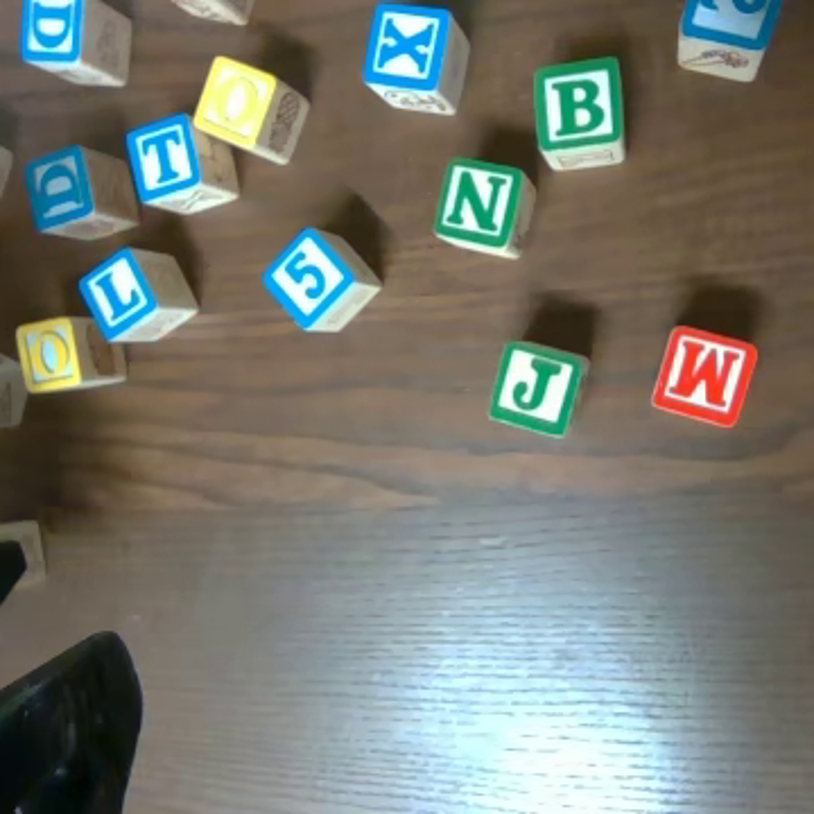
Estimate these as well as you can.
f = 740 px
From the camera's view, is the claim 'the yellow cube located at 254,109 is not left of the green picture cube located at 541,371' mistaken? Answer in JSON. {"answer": "yes"}
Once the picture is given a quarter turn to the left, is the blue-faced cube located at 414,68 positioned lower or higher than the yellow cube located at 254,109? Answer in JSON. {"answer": "higher"}
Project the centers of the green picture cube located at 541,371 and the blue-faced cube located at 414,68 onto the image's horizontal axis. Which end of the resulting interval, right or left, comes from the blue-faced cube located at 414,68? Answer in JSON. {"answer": "left"}
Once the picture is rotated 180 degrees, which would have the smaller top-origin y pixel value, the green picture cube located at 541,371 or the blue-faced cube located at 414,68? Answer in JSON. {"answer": "the green picture cube"}
